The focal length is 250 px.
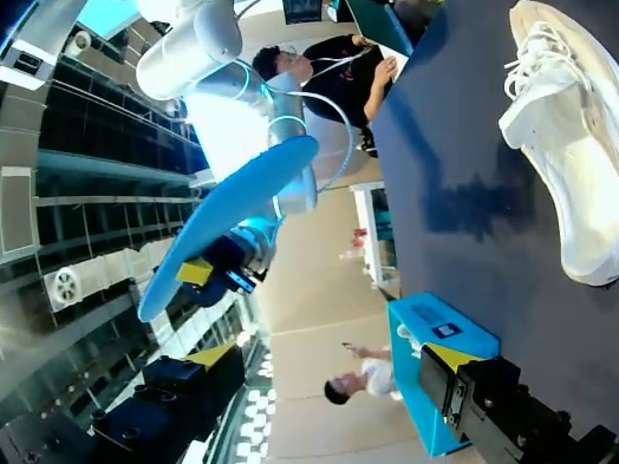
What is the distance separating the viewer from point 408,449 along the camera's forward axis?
3.957ft

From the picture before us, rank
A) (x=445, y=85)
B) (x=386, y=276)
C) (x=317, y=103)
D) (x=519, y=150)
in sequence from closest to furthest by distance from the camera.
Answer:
(x=519, y=150), (x=445, y=85), (x=317, y=103), (x=386, y=276)

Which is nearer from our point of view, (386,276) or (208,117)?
(208,117)

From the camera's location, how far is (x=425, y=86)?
454mm

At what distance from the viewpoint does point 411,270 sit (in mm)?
826

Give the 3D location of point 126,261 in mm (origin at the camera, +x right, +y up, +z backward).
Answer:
(-3625, -486, -3946)

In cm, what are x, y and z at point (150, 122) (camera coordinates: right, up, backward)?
(-389.5, 272.2, -474.8)

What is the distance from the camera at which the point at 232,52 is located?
317mm

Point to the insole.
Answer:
[230, 200]

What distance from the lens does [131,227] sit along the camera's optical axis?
4538 millimetres

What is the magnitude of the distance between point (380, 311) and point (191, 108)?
276.9 cm

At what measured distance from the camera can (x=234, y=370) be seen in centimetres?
9.2

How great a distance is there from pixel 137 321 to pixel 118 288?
860 mm

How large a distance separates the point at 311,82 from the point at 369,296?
7.398 ft

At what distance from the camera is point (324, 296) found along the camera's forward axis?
267.1cm

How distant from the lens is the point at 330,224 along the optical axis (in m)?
2.429

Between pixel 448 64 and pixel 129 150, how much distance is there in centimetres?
596.3
